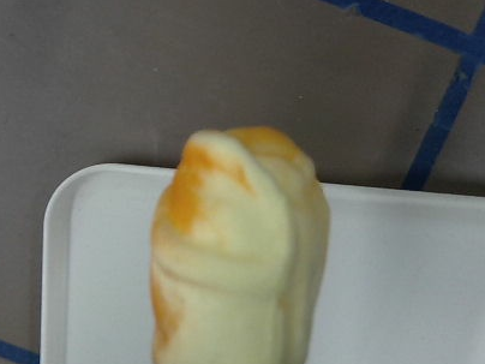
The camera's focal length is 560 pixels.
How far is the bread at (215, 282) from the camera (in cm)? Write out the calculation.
Physical size ~ 4.8 cm
Edge pixels: (150, 280), (319, 286)
Size in the image = sqrt((319 - 150)**2 + (286 - 280)**2) = 169 px
Depth = focal length * physical size / size in the image = 560 * 4.8 / 169 = 15.9 cm
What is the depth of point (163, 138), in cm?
27.9
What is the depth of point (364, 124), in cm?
27.1
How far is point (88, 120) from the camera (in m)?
0.280
